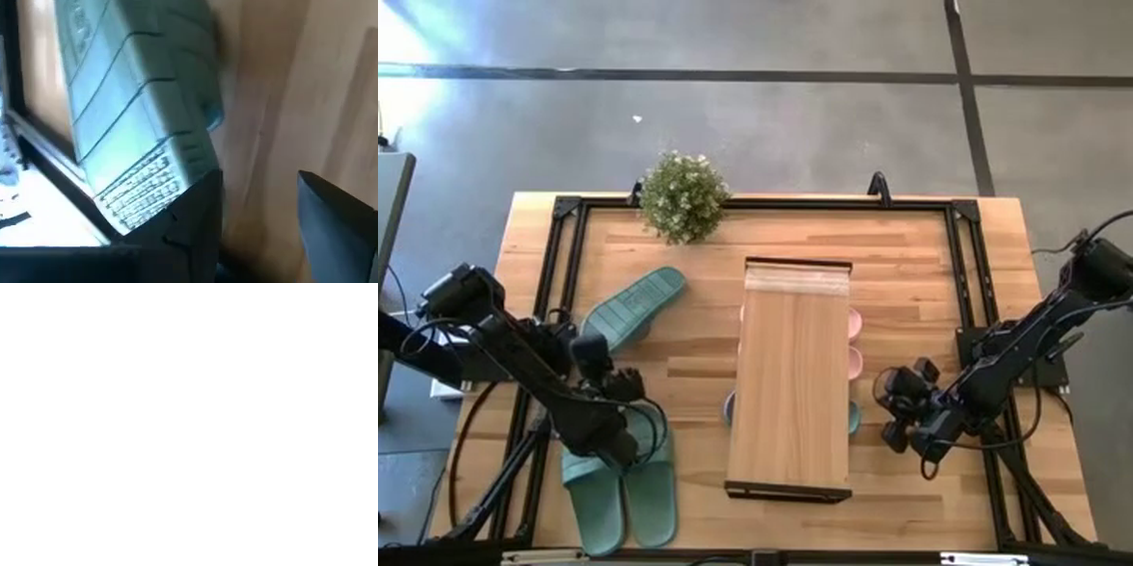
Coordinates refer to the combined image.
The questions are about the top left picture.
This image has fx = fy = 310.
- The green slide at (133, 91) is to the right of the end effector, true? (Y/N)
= N.
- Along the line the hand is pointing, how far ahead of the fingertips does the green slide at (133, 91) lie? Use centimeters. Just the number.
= 3.9
